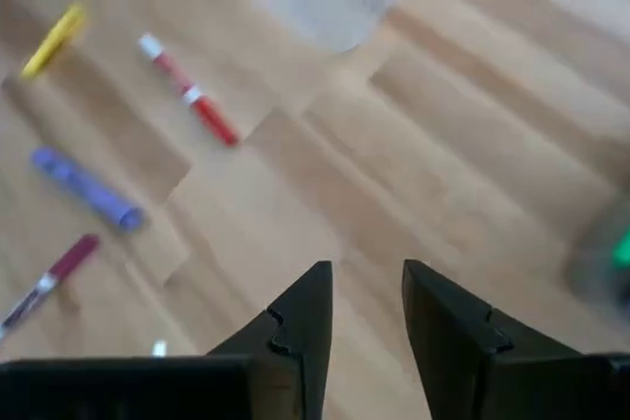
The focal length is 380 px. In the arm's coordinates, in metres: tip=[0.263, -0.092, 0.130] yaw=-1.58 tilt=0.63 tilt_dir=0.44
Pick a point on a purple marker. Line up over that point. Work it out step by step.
Purple marker: at (119, 210)
Where the gripper would land: (417, 280)
Gap right in the picture ≈ -0.222 m
Gap up in the picture ≈ 0.053 m
Picture right, in the arm's axes = (cos(yaw), sin(yaw)) = (cos(-1.58), sin(-1.58)) = (-0.009, -1.000)
Picture up, in the arm's axes = (-sin(yaw), cos(yaw)) = (1.000, -0.009)
Move = gap right × picture right + gap up × picture up = -0.222 × (-0.009, -1.000) + 0.053 × (1.000, -0.009) = (0.055, 0.222) m
Target = tip + move = (0.263, -0.092) + (0.055, 0.222) = (0.318, 0.130) m
Length of the move = √(0.055² + 0.222²) = 0.229 m
Lined up to begin with (within 0.02 m)? 0.229 ≥ 0.02, so no
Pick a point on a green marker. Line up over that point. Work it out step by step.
Green marker: at (629, 249)
Where the gripper would land: (417, 280)
Gap right in the picture ≈ 0.111 m
Gap up in the picture ≈ 0.015 m
Picture right, in the arm's axes = (cos(yaw), sin(yaw)) = (cos(-1.58), sin(-1.58)) = (-0.009, -1.000)
Picture up, in the arm's axes = (-sin(yaw), cos(yaw)) = (1.000, -0.009)
Move = gap right × picture right + gap up × picture up = 0.111 × (-0.009, -1.000) + 0.015 × (1.000, -0.009) = (0.014, -0.111) m
Target = tip + move = (0.263, -0.092) + (0.014, -0.111) = (0.277, -0.203) m
Length of the move = √(0.014² + (-0.111)²) = 0.112 m
Lined up to begin with (within 0.02 m)? 0.112 ≥ 0.02, so no
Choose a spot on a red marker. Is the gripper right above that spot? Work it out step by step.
Red marker: at (200, 103)
Where the gripper would land: (417, 280)
Gap right in the picture ≈ -0.162 m
Gap up in the picture ≈ 0.138 m
Picture right, in the arm's axes = (cos(yaw), sin(yaw)) = (cos(-1.58), sin(-1.58)) = (-0.009, -1.000)
Picture up, in the arm's axes = (-sin(yaw), cos(yaw)) = (1.000, -0.009)
Move = gap right × picture right + gap up × picture up = -0.162 × (-0.009, -1.000) + 0.138 × (1.000, -0.009) = (0.139, 0.161) m
Target = tip + move = (0.263, -0.092) + (0.139, 0.161) = (0.402, 0.069) m
Length of the move = √(0.139² + 0.161²) = 0.213 m
Lined up (within 0.02 m)? 0.213 ≥ 0.02, so no
